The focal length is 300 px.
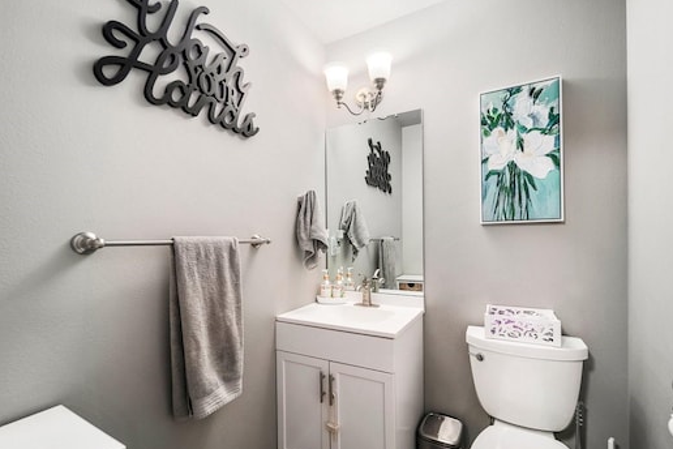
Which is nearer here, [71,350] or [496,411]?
[71,350]

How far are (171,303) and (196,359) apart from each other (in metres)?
0.21

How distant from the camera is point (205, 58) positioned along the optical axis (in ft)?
4.10

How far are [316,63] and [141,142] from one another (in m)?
1.28

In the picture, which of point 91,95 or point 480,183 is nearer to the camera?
point 91,95

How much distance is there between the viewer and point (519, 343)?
1.19 m

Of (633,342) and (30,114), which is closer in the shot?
(30,114)

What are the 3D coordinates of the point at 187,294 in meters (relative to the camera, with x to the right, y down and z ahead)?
(-0.51, 0.25, 1.04)

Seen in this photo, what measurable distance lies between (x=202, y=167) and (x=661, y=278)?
5.49 feet

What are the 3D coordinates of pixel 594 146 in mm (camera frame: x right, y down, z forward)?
(1143, -338, 1274)

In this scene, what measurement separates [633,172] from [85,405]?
6.84 ft

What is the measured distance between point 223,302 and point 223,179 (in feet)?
1.71

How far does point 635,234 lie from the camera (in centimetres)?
111

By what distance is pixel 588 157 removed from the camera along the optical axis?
1282mm

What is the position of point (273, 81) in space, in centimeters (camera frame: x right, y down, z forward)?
(-32, -73, 162)

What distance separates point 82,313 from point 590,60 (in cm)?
214

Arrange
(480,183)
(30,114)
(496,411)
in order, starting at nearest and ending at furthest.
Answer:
(30,114) → (496,411) → (480,183)

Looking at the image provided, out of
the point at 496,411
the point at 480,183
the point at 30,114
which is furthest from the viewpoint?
the point at 480,183

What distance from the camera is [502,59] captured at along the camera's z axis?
1.50 metres

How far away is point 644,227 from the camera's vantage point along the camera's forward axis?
1.03 meters

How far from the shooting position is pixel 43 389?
0.81 meters

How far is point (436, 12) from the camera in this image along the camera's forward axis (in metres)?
1.69

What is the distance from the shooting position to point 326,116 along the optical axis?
2.04 m
